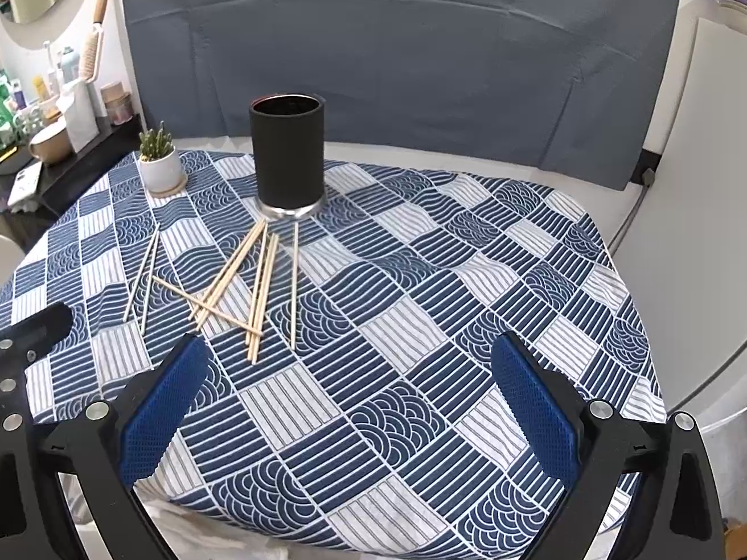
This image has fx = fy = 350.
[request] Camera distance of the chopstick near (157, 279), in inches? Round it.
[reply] About 16in
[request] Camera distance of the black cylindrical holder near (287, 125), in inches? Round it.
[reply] About 17in
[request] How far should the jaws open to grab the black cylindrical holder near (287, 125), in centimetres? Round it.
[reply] About 10cm
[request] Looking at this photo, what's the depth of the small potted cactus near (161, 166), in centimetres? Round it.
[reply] About 53cm
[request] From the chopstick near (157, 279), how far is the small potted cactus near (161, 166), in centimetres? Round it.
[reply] About 22cm
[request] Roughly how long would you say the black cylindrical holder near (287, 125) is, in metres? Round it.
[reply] About 0.19m
